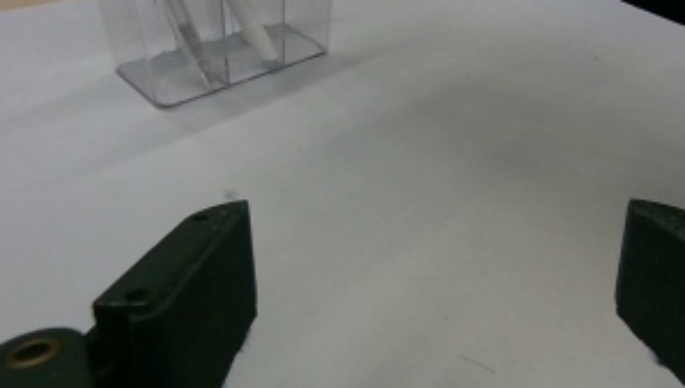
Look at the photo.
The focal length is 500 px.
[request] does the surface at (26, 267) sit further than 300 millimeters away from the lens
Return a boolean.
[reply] false
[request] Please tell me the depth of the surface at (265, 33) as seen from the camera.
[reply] 304 millimeters
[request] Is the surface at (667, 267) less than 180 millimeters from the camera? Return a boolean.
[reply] true
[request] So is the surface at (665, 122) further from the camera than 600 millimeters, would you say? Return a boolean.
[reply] false
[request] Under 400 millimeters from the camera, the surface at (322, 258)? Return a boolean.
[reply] true
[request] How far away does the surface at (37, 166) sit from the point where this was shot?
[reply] 249 millimeters
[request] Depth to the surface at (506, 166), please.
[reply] 275 millimeters
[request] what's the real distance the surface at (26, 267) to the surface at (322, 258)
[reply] 114 millimeters
